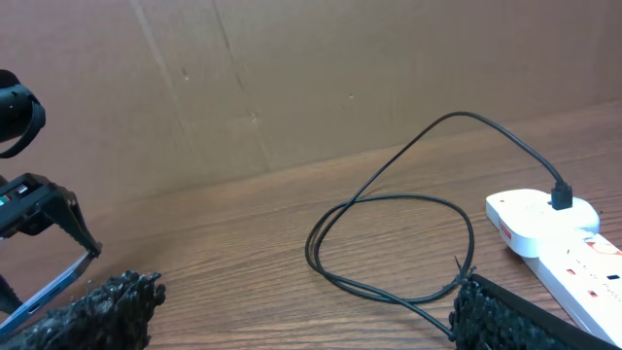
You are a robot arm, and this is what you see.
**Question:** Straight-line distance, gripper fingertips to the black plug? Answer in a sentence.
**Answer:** I'd put it at 0.272 m.

